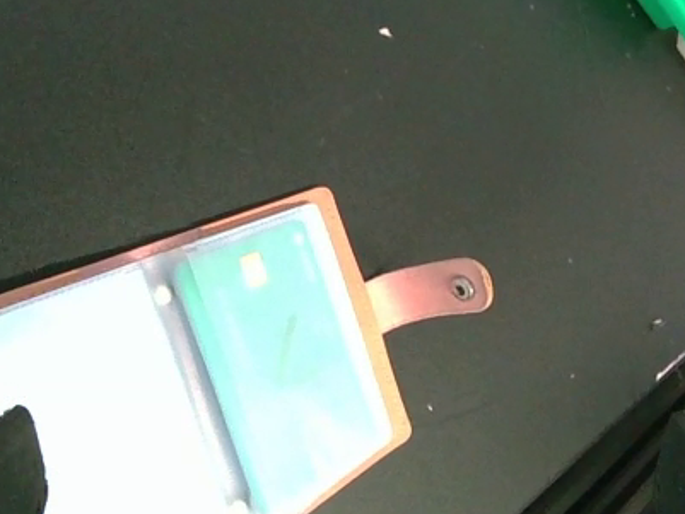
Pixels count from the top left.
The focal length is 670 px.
Measured from the fingertips, the salmon card holder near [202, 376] is 120 millimetres away.
